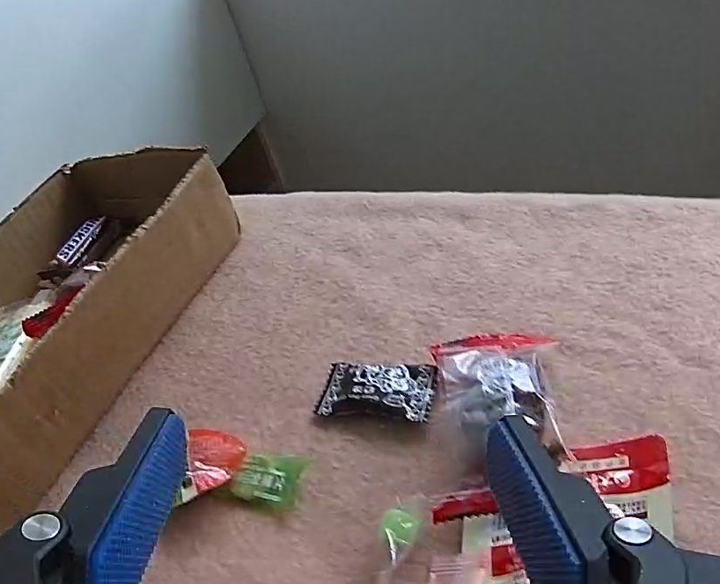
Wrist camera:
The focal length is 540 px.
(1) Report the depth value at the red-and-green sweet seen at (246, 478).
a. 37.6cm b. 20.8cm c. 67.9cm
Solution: b.
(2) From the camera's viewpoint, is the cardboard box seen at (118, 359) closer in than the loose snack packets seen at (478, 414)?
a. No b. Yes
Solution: a.
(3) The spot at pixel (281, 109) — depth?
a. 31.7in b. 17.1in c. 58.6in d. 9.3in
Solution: a.
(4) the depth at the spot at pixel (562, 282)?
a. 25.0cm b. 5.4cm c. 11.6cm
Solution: a.
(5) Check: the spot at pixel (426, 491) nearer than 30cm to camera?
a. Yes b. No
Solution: a.
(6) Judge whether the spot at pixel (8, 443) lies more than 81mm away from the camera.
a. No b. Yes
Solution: b.
